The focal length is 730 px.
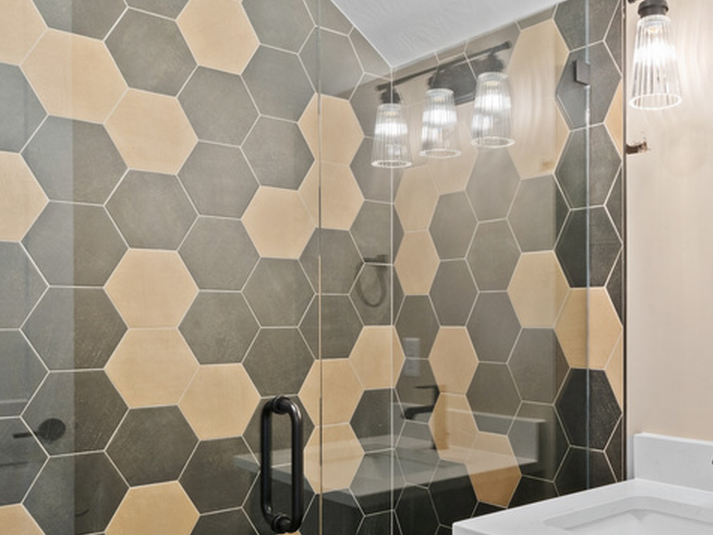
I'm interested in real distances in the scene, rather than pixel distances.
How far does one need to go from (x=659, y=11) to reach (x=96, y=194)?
1179 millimetres

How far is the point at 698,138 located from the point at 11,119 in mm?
1384

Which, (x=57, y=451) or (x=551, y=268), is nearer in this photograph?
(x=57, y=451)

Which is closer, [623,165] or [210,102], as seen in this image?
[210,102]

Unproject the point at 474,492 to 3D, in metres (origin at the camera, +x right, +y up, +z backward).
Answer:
(0.28, -0.53, -1.69)

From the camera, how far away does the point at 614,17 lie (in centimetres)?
190

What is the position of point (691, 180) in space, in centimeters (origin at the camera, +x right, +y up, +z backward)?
(80, 21, -167)

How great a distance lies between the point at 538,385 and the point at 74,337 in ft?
3.38

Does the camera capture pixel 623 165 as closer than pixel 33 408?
No

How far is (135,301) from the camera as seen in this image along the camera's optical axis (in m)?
1.46

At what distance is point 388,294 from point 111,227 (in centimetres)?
54

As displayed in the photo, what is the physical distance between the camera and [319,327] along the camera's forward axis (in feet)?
5.14

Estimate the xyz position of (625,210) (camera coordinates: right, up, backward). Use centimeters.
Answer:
(70, 15, -184)

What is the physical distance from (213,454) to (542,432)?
2.65ft

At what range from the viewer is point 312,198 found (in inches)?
61.9

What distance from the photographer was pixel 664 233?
5.65 feet

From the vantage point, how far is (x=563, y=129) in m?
1.91

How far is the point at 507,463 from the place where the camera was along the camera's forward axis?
5.72 ft

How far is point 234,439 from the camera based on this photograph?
4.95 feet

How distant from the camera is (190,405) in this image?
148 centimetres

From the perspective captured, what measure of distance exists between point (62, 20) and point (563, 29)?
1.16m
